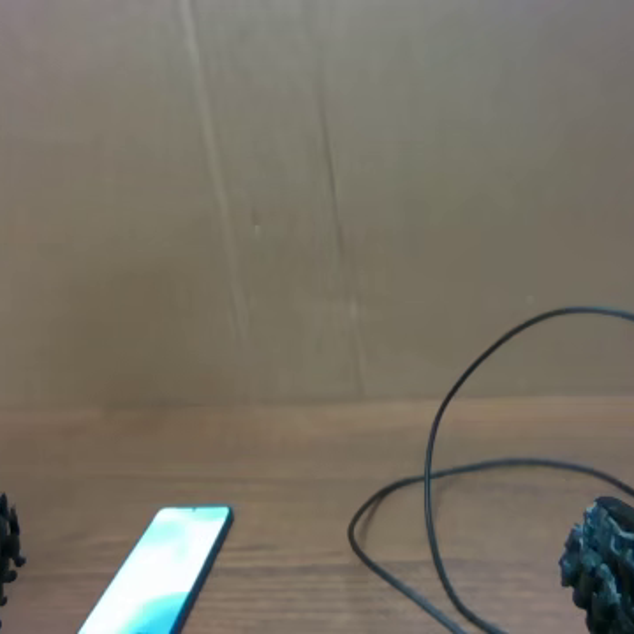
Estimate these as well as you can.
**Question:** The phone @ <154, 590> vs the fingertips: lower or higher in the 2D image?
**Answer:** Lower.

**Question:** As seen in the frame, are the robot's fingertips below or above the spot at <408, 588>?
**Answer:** Above.

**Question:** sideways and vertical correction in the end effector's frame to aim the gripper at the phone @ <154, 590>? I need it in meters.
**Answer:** 0.117m to the left and 0.298m down.

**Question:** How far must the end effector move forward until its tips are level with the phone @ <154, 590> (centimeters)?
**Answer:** Approximately 23.2cm.

